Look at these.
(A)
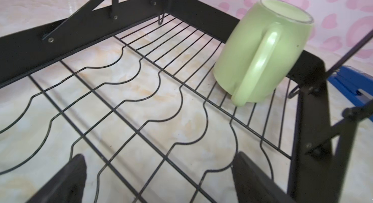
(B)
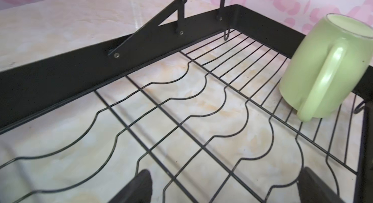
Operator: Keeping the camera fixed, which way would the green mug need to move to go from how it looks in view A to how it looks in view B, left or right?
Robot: Right
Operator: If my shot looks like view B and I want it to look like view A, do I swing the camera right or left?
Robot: Right
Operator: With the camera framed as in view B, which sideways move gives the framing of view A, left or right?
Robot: Right
